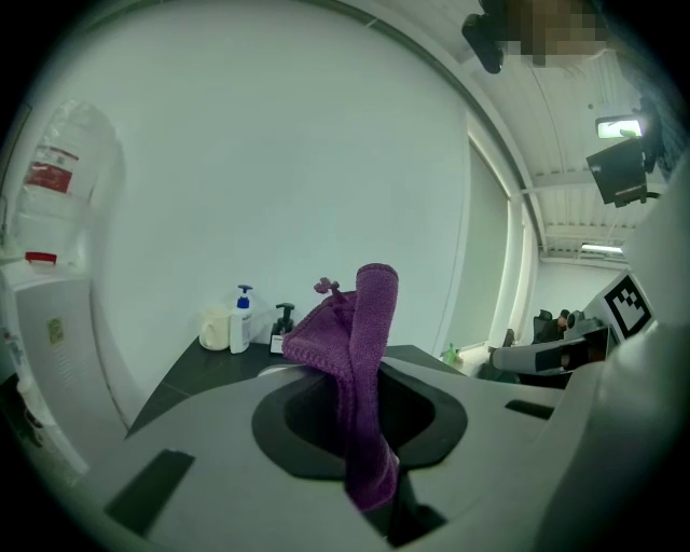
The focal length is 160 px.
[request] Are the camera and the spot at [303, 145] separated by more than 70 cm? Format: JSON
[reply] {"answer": false}
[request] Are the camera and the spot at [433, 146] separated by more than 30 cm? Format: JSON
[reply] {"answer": true}
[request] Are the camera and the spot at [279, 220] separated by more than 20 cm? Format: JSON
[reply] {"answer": true}
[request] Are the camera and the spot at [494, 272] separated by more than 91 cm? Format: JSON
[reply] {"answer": true}
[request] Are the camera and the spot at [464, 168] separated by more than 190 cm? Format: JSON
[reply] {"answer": false}
